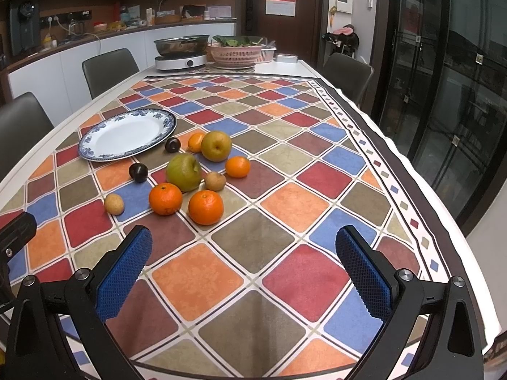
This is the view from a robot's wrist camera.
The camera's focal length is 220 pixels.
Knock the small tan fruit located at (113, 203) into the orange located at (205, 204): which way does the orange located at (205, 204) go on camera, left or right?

right

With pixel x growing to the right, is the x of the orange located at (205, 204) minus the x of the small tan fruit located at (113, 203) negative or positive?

positive

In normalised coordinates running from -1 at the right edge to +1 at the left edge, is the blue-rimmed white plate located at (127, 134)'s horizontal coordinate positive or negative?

positive

